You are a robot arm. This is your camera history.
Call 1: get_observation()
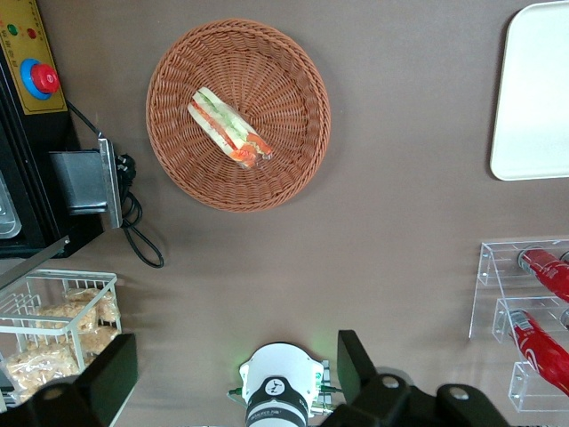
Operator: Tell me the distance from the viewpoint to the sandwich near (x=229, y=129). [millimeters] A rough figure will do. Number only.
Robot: 491
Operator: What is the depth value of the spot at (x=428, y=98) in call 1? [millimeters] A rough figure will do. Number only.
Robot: 562
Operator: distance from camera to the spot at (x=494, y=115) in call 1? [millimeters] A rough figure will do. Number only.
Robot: 564
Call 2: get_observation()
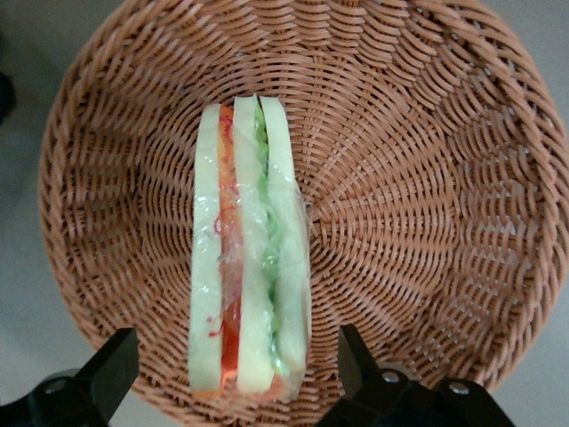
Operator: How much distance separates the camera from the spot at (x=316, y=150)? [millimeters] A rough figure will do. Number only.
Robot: 217
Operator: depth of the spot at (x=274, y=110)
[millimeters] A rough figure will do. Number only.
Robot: 188
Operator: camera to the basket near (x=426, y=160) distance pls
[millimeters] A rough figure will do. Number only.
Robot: 211
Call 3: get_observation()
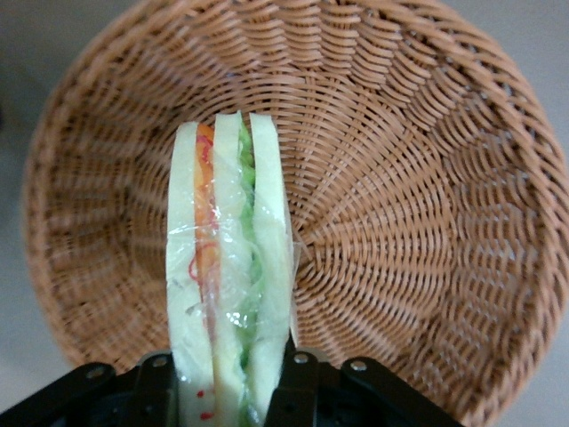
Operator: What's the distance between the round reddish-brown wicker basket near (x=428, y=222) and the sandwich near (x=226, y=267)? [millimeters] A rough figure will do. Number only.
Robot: 141
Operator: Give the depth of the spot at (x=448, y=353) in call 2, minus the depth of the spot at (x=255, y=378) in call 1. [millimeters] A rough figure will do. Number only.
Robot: -485
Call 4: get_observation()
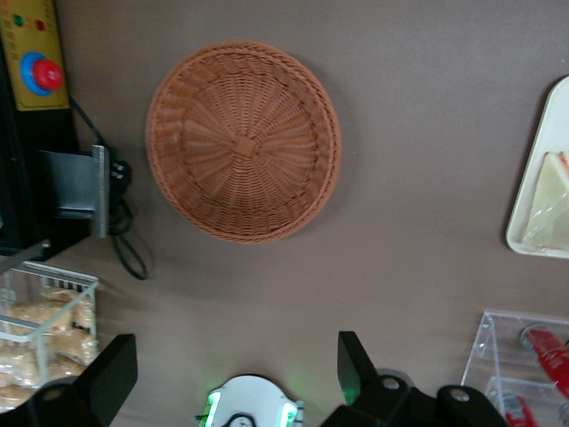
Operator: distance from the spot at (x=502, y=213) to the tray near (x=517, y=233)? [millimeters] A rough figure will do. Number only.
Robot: 40
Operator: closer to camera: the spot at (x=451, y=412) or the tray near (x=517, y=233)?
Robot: spot at (x=451, y=412)
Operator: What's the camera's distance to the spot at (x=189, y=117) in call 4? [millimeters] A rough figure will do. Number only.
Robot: 543
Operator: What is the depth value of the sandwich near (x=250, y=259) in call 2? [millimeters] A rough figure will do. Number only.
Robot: 140
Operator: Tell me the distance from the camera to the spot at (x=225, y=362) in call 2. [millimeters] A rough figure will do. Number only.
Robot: 128
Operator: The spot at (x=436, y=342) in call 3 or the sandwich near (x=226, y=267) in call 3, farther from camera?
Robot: spot at (x=436, y=342) in call 3
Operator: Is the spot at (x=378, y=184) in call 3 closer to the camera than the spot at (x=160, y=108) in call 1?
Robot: Yes.
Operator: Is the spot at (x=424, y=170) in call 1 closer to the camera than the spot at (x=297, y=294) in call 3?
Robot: No.
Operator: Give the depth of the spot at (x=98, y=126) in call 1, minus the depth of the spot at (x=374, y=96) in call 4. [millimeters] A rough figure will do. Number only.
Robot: 110
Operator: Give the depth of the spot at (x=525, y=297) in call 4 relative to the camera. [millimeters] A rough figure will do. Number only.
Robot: 577
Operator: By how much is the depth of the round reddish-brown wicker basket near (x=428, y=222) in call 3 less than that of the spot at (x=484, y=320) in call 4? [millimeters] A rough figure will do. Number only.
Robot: 392
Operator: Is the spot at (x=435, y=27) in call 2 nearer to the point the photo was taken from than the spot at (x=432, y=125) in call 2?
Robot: Yes.
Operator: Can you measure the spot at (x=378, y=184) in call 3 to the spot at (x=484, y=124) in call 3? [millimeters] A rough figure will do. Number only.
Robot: 64
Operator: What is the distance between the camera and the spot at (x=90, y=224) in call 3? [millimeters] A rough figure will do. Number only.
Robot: 216
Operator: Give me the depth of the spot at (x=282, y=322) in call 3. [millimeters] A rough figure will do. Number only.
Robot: 121
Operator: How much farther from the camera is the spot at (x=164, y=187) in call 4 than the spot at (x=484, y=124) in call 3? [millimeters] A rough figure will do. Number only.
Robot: 377
